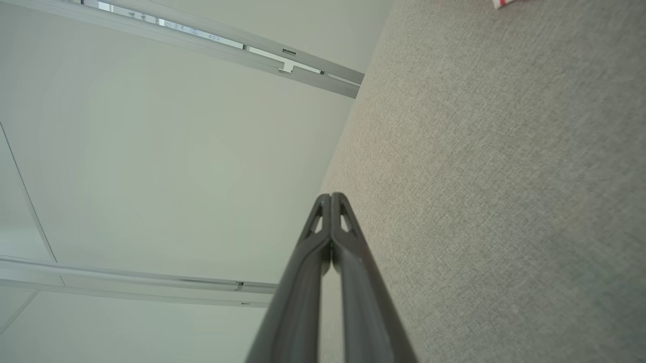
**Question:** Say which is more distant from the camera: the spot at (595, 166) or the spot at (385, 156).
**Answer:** spot at (385, 156)

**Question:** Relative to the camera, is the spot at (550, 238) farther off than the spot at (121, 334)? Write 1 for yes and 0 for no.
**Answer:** 0

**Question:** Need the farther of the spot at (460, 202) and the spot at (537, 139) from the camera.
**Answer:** spot at (460, 202)

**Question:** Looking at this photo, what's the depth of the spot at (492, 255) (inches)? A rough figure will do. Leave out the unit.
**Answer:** 6

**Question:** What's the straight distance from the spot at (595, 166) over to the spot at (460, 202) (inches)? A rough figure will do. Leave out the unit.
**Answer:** 3

